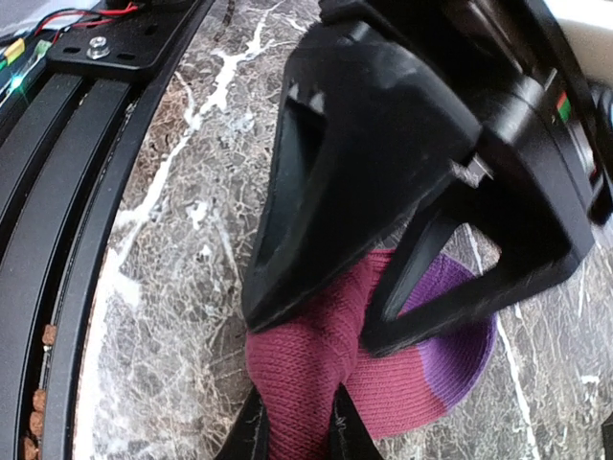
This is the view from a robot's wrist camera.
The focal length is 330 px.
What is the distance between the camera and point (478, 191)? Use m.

0.101 m.

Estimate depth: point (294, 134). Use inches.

3.5 in.

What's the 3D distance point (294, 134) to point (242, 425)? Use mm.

76 mm.

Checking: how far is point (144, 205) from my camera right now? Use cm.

12.0 cm.

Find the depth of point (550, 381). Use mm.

149 mm.

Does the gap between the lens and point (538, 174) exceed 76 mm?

No.

